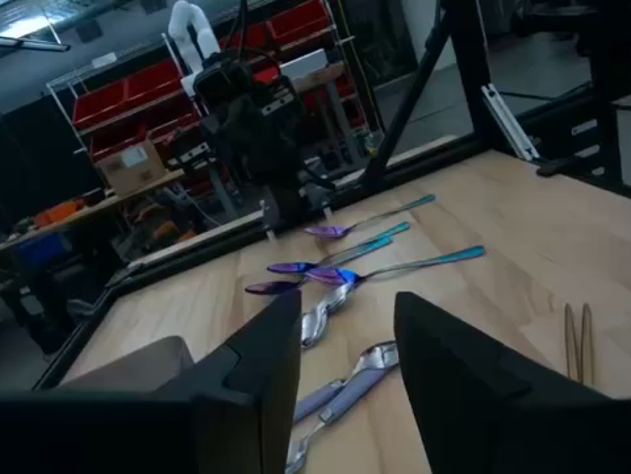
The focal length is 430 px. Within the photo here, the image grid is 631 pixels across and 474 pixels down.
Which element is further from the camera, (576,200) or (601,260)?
(576,200)

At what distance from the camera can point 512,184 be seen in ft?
1.92

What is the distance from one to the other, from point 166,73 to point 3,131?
1.49 m

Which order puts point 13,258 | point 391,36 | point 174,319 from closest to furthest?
point 174,319 < point 13,258 < point 391,36

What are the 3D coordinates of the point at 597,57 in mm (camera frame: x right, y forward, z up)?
(469, 702, 298)

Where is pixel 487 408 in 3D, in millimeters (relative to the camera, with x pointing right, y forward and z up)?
(25, 62, -25)

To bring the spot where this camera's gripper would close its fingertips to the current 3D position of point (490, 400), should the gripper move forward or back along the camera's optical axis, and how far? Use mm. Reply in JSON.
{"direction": "back", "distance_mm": 49}

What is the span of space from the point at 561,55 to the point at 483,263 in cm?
452.4

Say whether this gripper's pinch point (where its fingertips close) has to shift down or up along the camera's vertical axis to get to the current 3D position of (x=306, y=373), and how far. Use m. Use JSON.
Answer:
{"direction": "down", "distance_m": 0.107}

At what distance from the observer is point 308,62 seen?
2.50m

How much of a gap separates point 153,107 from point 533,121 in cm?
345.2

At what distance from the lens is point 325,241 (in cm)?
64.9

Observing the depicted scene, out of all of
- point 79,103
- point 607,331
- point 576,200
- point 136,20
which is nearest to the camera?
point 607,331

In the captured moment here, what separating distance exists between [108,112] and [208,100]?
348.5 cm

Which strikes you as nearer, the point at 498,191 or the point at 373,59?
the point at 498,191

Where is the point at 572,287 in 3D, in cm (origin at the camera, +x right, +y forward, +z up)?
(22.2, 36.4, -4.4)

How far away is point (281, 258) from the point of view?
655 millimetres

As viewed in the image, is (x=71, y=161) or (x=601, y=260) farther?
(x=71, y=161)

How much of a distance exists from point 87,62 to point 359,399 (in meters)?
4.51

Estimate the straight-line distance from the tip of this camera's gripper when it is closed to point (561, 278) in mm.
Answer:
344

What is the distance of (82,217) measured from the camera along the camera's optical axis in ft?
8.93

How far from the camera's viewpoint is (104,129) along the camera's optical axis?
11.666 feet

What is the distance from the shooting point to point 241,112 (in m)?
0.53

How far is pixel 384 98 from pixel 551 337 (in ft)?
14.53

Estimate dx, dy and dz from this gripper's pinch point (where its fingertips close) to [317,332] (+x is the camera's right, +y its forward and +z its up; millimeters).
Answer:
(-8, 329, -78)

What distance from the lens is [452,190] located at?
64.7cm

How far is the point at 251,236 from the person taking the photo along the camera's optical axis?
2.497ft
